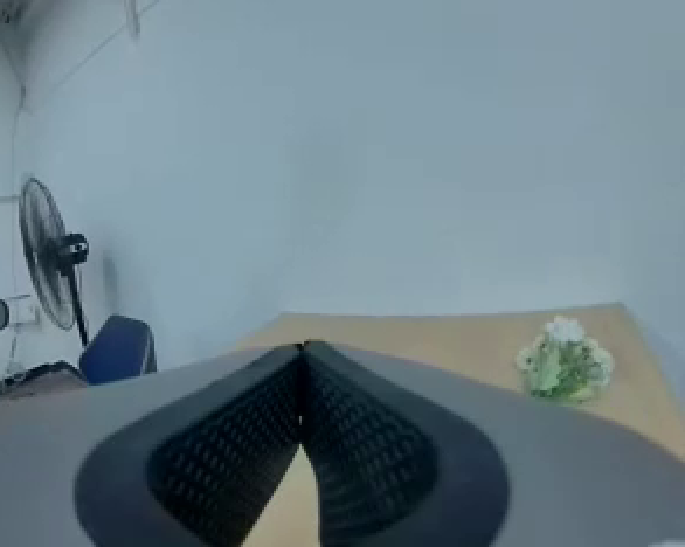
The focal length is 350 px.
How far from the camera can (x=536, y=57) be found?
0.71 metres

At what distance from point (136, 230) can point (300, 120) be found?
3.470 ft

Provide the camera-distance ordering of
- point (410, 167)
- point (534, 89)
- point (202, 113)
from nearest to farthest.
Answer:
point (534, 89) < point (410, 167) < point (202, 113)

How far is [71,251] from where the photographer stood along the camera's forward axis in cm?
153.6

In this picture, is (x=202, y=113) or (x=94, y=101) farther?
(x=94, y=101)

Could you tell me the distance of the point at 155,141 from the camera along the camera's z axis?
4.446 feet

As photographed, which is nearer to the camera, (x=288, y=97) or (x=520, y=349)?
(x=520, y=349)

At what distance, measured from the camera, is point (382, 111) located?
3.000 feet

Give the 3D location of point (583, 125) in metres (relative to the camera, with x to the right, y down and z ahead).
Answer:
(0.586, -0.320, 0.717)

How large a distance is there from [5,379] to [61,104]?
230.9cm

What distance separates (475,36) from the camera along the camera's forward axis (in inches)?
29.68

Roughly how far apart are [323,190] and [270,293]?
1.414 ft

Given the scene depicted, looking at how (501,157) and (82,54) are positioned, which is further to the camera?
(82,54)

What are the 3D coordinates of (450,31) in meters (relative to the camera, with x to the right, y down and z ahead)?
(0.302, -0.618, 0.775)

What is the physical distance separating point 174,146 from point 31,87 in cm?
201.9

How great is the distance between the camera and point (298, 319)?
46.38 inches

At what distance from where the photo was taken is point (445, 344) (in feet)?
2.78

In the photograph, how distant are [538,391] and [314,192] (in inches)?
31.09

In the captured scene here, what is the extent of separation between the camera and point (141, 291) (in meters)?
1.66

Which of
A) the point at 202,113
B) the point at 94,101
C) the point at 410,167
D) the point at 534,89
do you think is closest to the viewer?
the point at 534,89

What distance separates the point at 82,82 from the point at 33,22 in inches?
50.15

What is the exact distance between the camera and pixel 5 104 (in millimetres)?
1957

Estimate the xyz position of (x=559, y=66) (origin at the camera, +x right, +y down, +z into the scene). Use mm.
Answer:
(546, -466, 697)
